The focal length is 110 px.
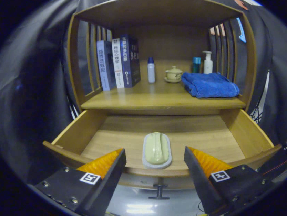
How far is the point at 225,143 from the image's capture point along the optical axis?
0.263 m

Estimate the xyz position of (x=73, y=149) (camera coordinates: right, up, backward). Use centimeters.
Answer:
(-20.6, -13.5, -25.9)

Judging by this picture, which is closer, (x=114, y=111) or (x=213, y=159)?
(x=213, y=159)

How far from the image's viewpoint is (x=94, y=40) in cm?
34.7

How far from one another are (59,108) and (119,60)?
510 mm

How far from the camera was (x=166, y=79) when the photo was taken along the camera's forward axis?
0.505 meters

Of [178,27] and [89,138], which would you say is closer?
[89,138]

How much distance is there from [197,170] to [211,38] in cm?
65.7

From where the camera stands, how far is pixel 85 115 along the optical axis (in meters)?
0.334

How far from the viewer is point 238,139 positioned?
0.807 ft

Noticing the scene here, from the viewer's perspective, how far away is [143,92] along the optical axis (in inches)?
15.76

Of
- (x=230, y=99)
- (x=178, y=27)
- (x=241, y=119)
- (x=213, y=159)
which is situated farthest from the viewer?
(x=178, y=27)

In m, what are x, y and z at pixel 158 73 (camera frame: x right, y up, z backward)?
(0.077, 0.212, -0.581)

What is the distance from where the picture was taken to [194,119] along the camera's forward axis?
16.02 inches

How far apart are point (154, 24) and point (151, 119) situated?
1.828 ft

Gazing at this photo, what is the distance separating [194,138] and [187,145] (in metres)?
0.041

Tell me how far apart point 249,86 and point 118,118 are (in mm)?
499

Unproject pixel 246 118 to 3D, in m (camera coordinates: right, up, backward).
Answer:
(0.294, -0.035, -0.224)

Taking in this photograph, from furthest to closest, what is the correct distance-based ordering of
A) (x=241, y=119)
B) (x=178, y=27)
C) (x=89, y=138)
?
(x=178, y=27) > (x=89, y=138) > (x=241, y=119)

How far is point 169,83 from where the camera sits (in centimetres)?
50.4

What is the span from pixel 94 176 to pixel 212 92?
1.132ft

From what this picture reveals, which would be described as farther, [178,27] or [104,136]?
[178,27]

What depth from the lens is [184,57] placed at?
0.514 meters
